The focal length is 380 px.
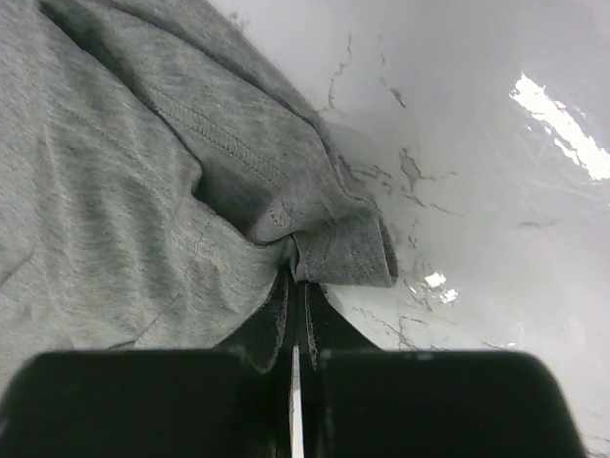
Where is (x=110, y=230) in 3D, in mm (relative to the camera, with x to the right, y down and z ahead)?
(-81, 1, 159)

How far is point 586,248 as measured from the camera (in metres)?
0.112

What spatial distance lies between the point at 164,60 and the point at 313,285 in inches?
3.50

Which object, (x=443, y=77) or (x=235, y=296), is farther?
(x=235, y=296)

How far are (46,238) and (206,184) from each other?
0.088m

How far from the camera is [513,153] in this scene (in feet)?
0.354

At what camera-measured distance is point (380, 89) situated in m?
0.112

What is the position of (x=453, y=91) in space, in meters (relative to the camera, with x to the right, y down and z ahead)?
(0.041, -0.038, 0.106)

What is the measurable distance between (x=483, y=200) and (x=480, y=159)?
13 millimetres

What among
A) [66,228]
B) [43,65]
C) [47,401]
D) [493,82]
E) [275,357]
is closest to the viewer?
[47,401]

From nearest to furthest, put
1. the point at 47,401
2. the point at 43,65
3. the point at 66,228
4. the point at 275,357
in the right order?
the point at 47,401, the point at 275,357, the point at 43,65, the point at 66,228

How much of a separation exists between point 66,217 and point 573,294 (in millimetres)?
189

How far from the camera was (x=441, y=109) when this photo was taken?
109 mm

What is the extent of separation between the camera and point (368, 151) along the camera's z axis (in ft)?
0.398

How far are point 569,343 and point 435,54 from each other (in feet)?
0.341

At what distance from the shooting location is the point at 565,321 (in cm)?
12.5

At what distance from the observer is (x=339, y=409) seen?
3.2 centimetres

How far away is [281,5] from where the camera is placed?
4.35 inches

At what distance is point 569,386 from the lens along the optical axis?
0.135 metres

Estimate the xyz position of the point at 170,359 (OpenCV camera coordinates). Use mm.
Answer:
(-12, 12, 34)

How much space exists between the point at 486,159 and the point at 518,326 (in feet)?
0.200

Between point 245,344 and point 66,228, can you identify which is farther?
point 66,228

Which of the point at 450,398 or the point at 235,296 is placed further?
the point at 235,296
